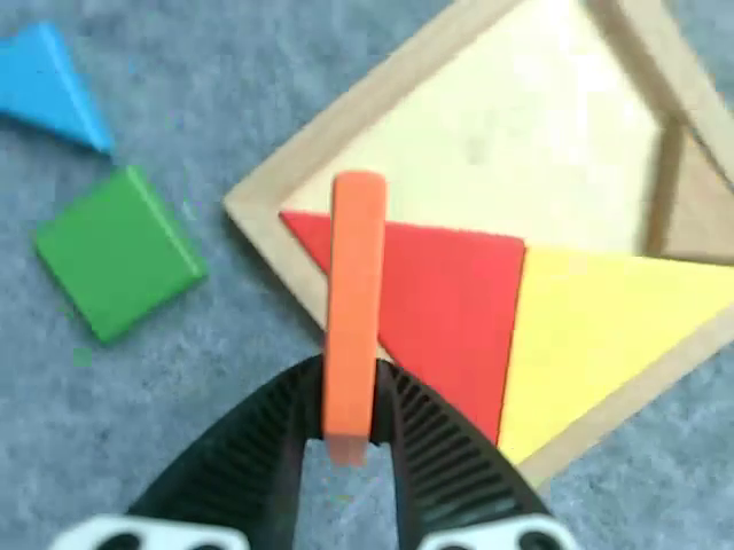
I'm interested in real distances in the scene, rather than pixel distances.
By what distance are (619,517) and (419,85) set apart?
14.4 cm

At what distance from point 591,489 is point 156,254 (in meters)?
0.147

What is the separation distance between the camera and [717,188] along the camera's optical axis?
140 millimetres

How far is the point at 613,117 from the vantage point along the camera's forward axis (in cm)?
14.4

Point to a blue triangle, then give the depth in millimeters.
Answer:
[52, 86], 135 millimeters

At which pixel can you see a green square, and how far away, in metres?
[115, 251], 0.142 metres

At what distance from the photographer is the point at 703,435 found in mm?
159

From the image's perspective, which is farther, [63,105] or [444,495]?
[63,105]

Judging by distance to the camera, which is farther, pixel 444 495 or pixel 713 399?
pixel 713 399

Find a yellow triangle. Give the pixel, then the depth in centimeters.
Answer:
(607, 321), 14.4 centimeters

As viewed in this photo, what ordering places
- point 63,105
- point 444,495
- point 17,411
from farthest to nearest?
point 17,411, point 63,105, point 444,495

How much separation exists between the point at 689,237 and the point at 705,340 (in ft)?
0.099

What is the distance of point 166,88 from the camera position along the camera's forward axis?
145mm

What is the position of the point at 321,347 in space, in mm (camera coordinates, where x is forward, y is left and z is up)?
(156, 18, -22)

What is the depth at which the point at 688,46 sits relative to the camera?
136 millimetres

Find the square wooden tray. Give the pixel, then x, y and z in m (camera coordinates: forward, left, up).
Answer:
(258, 189), at (0.142, 0.033, 0.023)

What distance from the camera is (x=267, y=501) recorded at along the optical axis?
0.080m

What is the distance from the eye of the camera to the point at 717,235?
141 mm

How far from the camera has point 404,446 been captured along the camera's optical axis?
9.7cm

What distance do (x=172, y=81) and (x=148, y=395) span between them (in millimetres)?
92

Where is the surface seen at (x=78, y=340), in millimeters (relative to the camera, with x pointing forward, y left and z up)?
(154, 90, -19)

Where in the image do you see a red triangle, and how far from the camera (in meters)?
(446, 298), 0.144 meters
